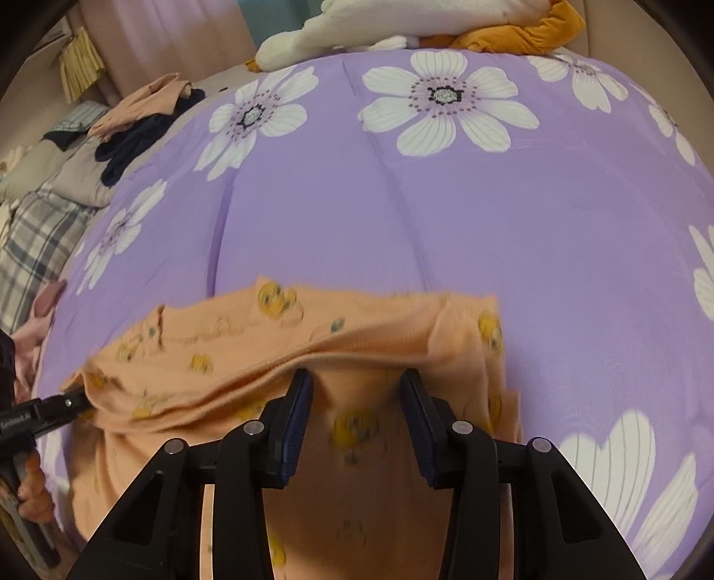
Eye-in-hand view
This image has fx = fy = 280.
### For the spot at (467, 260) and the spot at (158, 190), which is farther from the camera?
the spot at (158, 190)

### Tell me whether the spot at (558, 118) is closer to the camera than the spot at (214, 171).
yes

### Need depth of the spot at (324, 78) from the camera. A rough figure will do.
~31cm

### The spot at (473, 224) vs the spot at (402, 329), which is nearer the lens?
the spot at (402, 329)

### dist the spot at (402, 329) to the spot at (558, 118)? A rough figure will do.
~36cm

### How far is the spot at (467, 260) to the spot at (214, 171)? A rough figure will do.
~35cm

